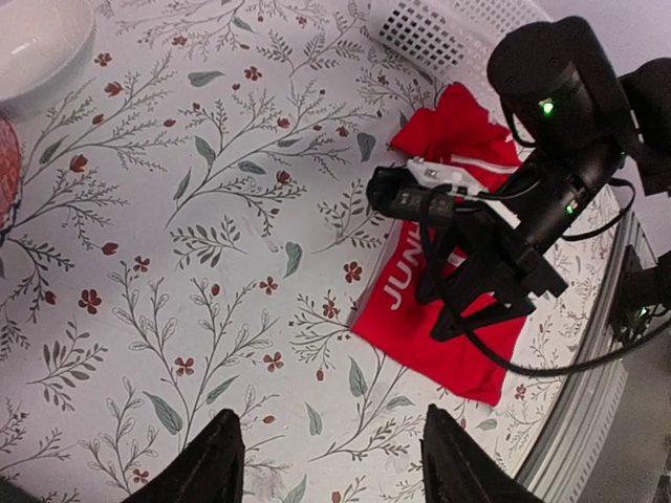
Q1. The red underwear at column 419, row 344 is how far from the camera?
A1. about 11.2 inches

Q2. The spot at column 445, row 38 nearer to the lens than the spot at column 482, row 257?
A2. no

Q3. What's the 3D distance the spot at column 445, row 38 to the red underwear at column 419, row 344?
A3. about 11.8 inches

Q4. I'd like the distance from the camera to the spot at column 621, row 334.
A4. about 16.5 inches

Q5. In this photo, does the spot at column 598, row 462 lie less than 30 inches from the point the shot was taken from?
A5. yes

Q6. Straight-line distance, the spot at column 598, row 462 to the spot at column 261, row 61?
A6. about 26.0 inches

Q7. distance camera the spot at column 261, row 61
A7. about 12.0 inches

